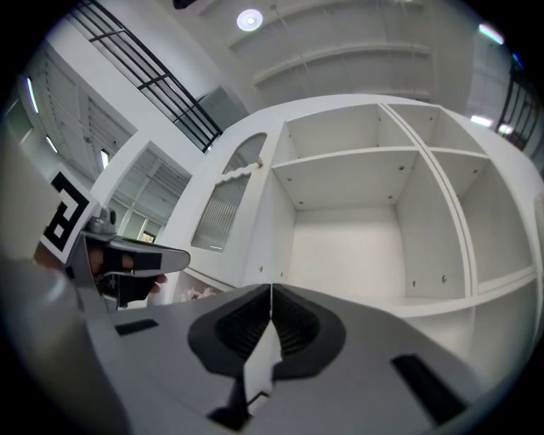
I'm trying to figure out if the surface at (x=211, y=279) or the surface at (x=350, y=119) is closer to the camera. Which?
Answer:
the surface at (x=211, y=279)
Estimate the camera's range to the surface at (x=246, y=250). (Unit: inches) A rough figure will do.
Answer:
10 in
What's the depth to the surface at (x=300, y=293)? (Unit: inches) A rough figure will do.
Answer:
3 in
